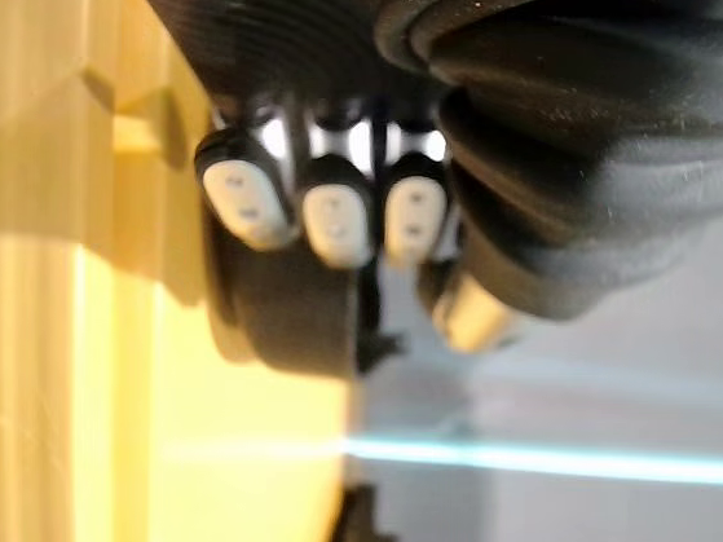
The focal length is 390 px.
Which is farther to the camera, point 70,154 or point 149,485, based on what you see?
point 70,154

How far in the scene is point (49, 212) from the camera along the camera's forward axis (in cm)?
11.0

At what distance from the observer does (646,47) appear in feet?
0.149

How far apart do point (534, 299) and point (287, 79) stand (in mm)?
64

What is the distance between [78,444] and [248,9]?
99 mm

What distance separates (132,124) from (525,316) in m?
0.091

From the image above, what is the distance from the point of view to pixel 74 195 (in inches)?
3.65

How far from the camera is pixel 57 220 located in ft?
0.352

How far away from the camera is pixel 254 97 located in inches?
3.14

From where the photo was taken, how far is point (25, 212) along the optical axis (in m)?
0.118

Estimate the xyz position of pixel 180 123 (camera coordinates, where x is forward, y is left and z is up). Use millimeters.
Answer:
(82, 37, 30)

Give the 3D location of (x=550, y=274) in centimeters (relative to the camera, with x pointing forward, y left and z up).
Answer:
(6.9, -3.3, -0.1)

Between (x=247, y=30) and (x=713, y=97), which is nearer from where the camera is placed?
(x=713, y=97)

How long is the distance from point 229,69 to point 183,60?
0.012 metres

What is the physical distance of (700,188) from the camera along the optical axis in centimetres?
6.2

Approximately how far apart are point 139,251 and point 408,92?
0.065 meters

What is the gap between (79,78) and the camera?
0.345 feet

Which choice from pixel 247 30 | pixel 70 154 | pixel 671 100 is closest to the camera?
pixel 671 100

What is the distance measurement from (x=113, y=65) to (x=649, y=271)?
0.374 ft

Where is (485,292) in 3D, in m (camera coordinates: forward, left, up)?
(0.082, -0.026, -0.005)

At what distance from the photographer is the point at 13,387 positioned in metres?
0.107

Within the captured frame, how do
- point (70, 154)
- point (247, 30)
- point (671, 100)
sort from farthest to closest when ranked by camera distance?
point (70, 154), point (247, 30), point (671, 100)

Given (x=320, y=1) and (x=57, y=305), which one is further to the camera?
(x=57, y=305)
